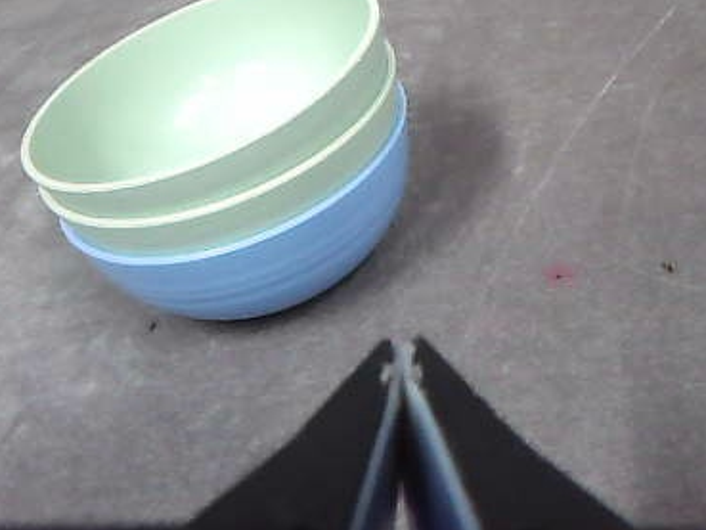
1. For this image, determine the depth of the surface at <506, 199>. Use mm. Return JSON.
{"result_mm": 344}
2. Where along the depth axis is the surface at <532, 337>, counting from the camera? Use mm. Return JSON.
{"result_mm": 286}
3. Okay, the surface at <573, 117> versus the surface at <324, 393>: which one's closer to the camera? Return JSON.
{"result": "surface at <324, 393>"}
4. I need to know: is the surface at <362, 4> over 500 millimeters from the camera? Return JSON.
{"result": false}
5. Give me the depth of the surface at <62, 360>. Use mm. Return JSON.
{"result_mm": 348}
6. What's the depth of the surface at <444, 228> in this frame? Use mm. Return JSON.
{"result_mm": 342}
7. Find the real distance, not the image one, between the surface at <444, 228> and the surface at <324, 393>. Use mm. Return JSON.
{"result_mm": 87}
